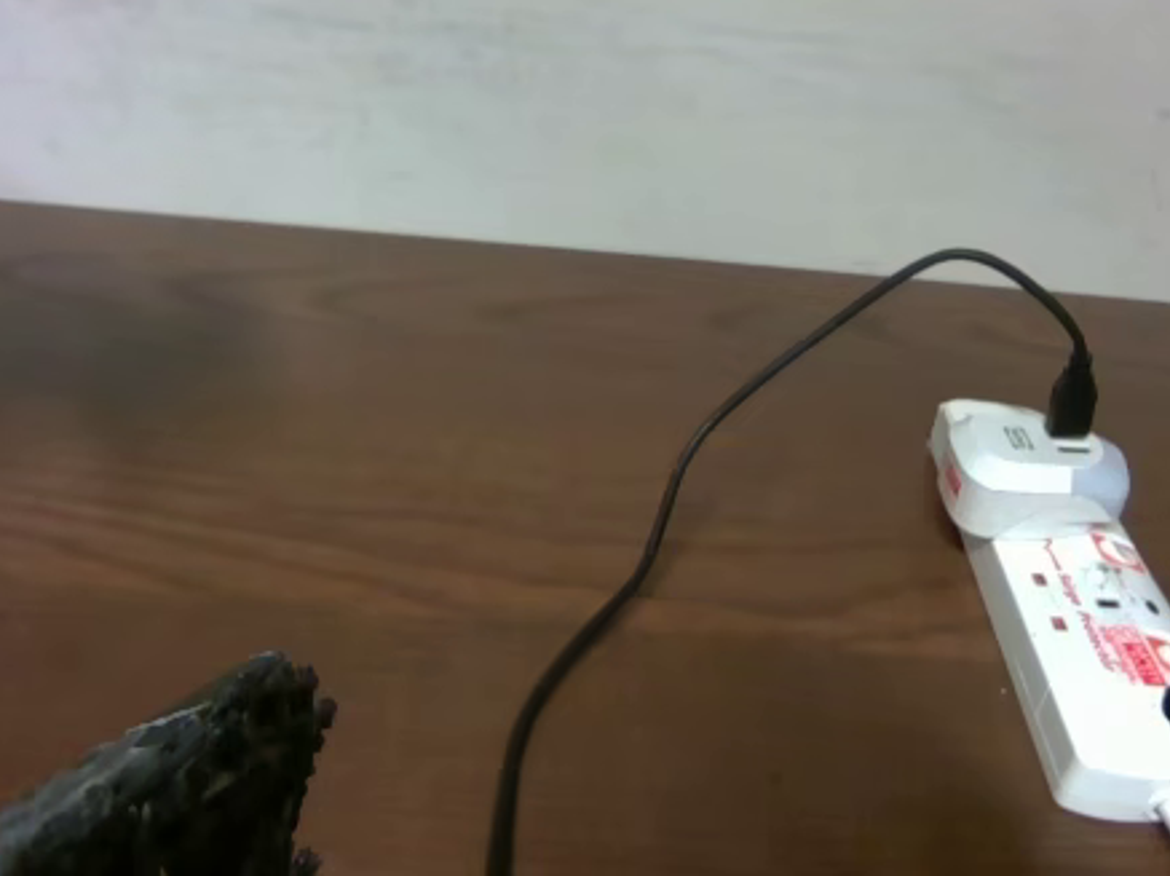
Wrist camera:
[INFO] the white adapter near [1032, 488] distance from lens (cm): 33
